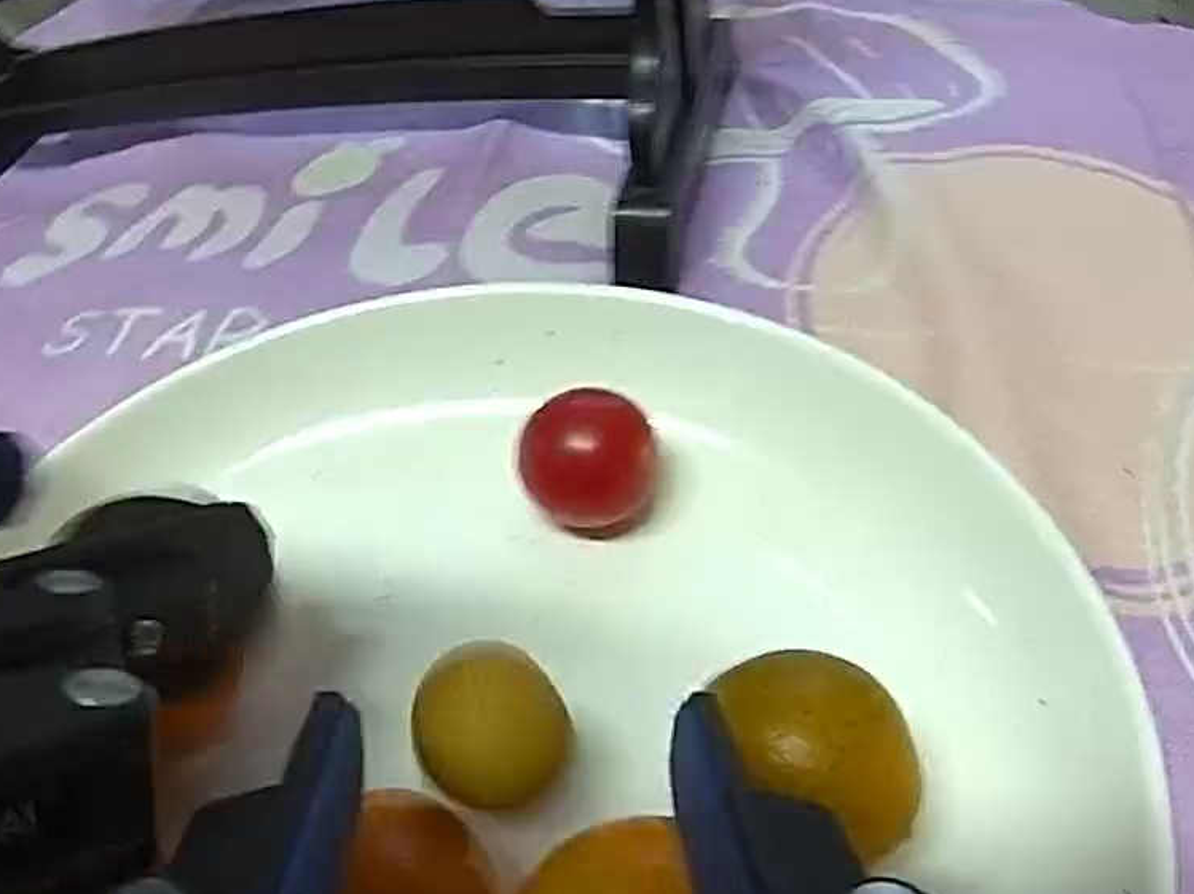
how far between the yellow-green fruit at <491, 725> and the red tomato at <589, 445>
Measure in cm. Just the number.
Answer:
6.6
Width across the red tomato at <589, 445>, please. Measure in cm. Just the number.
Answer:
2.9
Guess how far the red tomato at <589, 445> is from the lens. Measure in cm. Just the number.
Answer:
20.3
